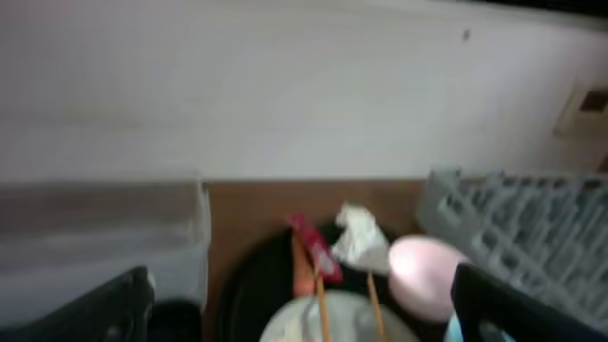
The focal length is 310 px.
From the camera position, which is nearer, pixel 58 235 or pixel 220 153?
pixel 58 235

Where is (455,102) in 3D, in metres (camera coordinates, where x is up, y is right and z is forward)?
(0.154, 0.332, 0.677)

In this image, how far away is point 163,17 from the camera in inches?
19.62

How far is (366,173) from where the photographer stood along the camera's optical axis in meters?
0.722

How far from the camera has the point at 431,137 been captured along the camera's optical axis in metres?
0.710

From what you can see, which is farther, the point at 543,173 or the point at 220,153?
the point at 543,173

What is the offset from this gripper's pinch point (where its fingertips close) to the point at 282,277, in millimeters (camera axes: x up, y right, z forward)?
(-118, -31, 344)

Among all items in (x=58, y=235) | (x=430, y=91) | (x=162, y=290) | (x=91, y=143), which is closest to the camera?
(x=162, y=290)

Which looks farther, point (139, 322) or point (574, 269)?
point (574, 269)

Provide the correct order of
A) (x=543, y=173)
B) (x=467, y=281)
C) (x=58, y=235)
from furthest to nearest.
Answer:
(x=543, y=173), (x=58, y=235), (x=467, y=281)

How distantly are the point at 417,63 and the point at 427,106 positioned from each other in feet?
0.331

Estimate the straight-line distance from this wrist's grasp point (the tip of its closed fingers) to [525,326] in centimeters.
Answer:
5.7

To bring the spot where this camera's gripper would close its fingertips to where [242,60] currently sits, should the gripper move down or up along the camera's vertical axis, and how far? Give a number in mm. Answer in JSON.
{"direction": "up", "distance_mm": 234}

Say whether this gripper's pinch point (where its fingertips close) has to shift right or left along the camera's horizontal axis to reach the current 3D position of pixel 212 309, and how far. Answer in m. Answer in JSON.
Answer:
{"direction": "left", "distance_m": 0.114}

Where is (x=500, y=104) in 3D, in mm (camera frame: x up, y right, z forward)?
(155, 446, 699)

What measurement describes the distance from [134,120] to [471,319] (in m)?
0.614

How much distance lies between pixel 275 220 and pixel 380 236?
187 millimetres

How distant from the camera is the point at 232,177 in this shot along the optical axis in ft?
2.155

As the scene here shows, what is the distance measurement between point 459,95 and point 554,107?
0.266 m

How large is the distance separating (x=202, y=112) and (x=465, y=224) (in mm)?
500

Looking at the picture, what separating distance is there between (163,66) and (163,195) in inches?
9.29

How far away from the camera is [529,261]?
0.387m

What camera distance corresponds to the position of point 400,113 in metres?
0.667

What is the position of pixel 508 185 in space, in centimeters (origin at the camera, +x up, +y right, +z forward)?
(-2.7, 40.1, 60.2)

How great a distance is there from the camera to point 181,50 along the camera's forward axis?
20.75 inches

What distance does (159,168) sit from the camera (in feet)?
2.024

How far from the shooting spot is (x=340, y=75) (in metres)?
0.602
